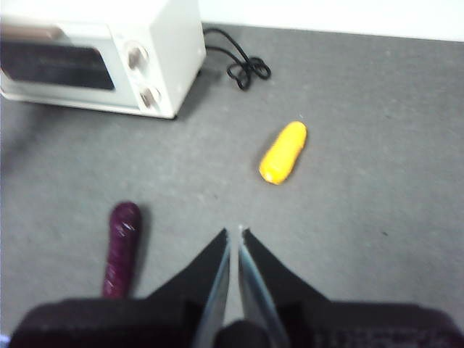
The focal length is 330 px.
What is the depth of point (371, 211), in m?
0.48
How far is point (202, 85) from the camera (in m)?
0.68
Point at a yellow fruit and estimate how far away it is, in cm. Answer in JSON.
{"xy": [278, 162], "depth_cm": 49.3}
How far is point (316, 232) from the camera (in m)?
0.46
